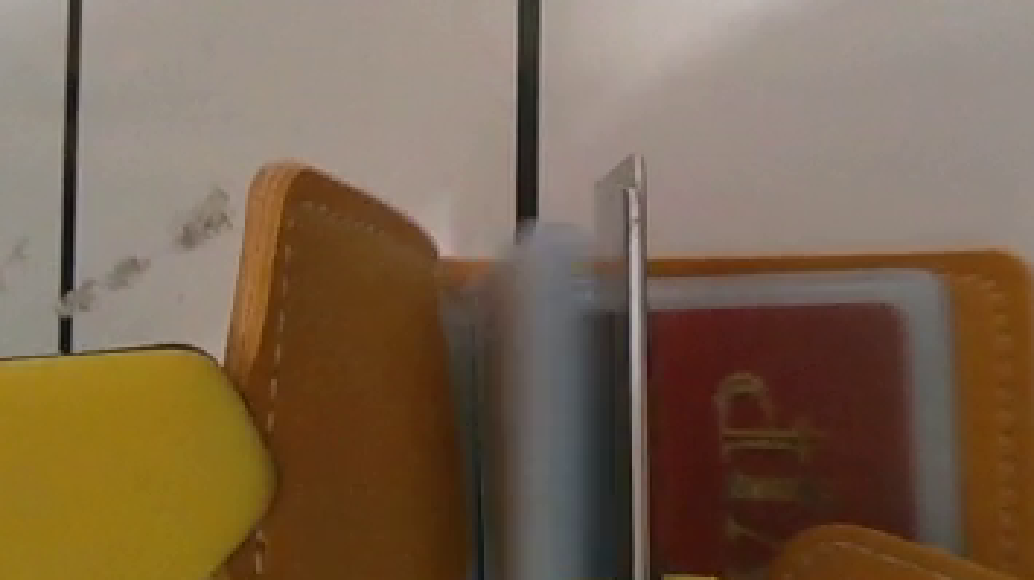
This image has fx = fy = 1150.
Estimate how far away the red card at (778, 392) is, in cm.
14.1
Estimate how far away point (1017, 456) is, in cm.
13.7
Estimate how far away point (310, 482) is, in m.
0.10
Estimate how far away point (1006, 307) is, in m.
0.14
